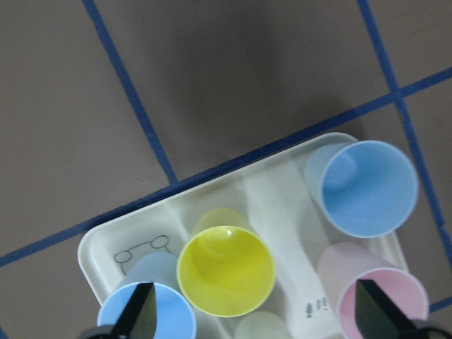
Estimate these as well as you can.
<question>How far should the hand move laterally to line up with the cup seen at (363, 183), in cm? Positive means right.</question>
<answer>10.5</answer>
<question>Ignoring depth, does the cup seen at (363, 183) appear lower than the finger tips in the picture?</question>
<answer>no</answer>
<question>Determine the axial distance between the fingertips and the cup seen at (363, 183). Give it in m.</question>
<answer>0.131</answer>
